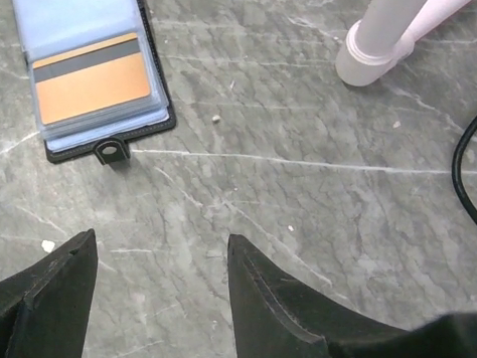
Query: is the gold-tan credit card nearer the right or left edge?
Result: left
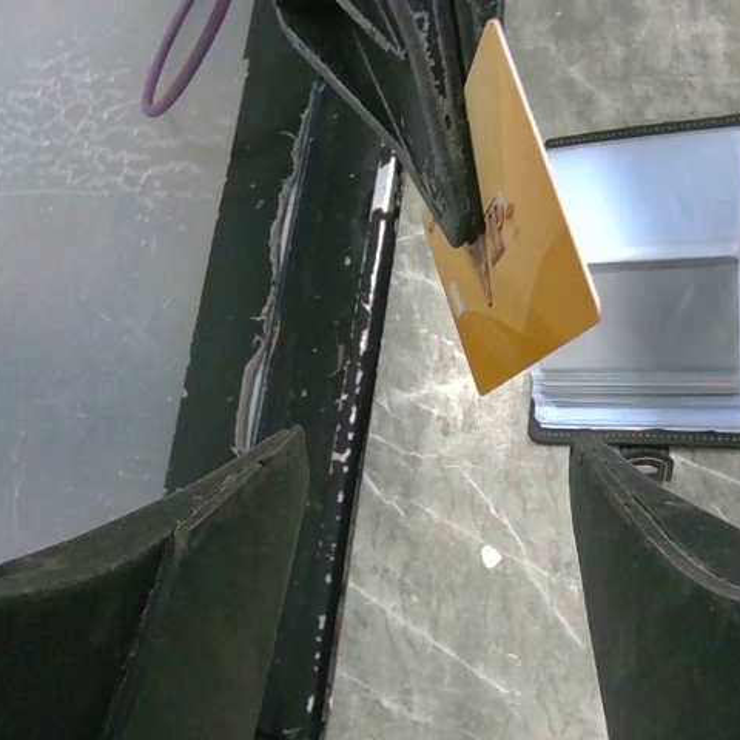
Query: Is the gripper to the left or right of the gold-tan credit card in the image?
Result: left
